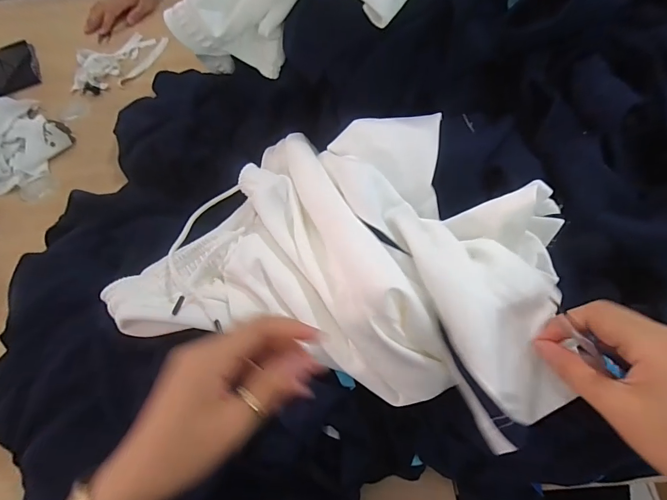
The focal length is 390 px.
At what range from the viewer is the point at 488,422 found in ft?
0.842

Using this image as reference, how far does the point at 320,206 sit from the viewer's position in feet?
1.159

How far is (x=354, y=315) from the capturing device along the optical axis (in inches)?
12.21

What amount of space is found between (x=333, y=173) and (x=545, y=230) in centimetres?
19.1

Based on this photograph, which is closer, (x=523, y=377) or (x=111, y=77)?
(x=523, y=377)

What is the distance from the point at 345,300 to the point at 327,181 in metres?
0.111

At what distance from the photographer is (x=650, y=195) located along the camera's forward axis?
33.9 cm

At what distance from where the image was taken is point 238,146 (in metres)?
0.523

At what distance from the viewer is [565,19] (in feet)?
1.124

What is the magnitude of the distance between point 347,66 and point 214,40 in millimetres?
164

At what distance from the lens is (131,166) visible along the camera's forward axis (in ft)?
1.951

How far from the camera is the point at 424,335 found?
284mm

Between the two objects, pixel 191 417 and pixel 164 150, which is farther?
pixel 164 150

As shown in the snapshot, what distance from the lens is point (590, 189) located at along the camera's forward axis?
0.329 m

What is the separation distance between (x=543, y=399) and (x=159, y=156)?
1.843ft

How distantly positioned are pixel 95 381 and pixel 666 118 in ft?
1.865

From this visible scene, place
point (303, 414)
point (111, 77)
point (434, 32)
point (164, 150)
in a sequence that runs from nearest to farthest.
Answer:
1. point (303, 414)
2. point (434, 32)
3. point (164, 150)
4. point (111, 77)

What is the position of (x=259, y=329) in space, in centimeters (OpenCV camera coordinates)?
(-4.7, 5.1, 24.8)

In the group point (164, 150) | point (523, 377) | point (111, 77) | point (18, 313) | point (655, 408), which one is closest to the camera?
point (655, 408)

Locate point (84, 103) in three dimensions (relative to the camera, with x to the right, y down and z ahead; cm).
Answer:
(-49.5, -29.1, 77.1)

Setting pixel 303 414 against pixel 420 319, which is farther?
pixel 303 414

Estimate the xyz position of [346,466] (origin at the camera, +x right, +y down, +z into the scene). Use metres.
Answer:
(0.012, 0.195, 0.350)

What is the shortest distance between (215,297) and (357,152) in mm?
188
